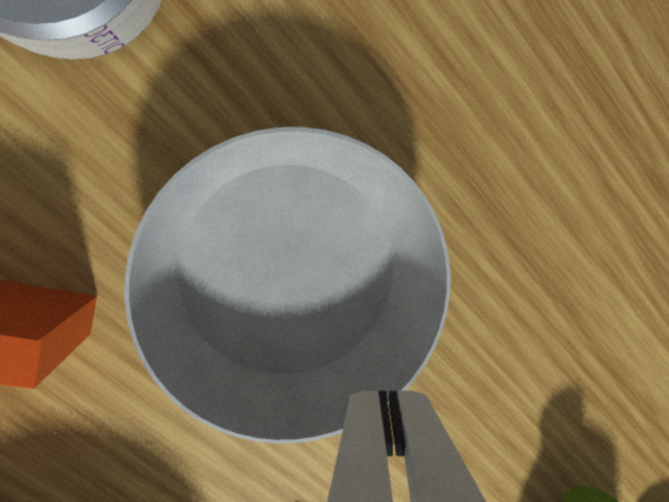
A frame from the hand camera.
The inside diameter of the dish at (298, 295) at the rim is 130mm.
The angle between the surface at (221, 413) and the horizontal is 86 degrees.
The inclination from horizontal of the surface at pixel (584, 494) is 90 degrees.
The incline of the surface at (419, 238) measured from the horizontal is 76 degrees.
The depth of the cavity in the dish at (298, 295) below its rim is 40mm.
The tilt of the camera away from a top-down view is 14 degrees.
